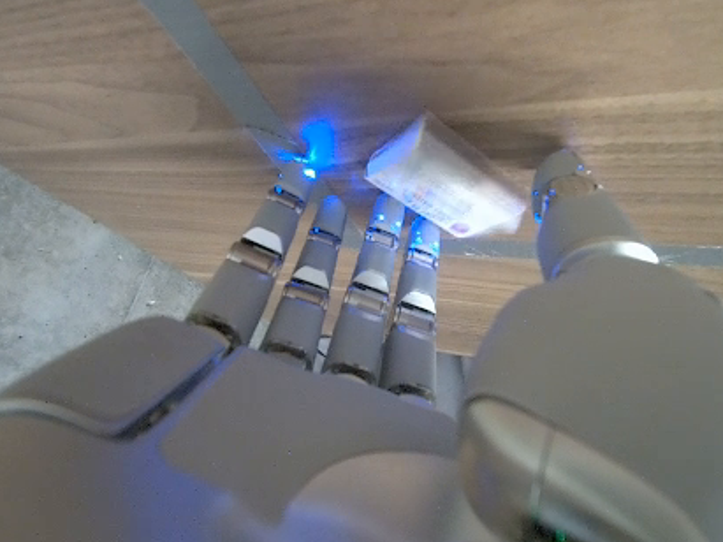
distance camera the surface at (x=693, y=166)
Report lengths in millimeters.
126
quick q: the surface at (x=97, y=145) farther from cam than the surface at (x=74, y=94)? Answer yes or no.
Yes.
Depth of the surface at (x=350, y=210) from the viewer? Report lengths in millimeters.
210
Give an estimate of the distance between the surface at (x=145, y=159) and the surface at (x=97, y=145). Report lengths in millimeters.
24
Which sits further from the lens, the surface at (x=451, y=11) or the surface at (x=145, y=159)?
surface at (x=145, y=159)
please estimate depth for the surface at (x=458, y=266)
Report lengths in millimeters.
239
